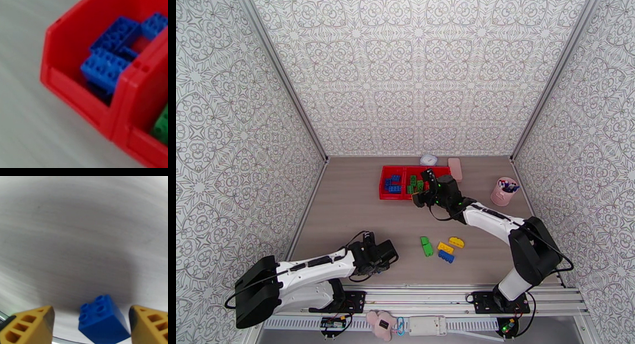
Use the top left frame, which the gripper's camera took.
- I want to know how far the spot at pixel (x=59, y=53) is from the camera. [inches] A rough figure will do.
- Looks like 12 in.
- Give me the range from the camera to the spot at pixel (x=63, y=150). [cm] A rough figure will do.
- Depth: 29 cm.
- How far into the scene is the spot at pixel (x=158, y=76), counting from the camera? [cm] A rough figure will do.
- It's about 22 cm away.
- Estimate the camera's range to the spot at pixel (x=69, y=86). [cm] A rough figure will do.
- It's 28 cm away.
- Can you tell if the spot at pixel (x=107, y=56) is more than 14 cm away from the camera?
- Yes.
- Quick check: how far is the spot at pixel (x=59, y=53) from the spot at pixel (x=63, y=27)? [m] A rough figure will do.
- Estimated: 0.03 m.
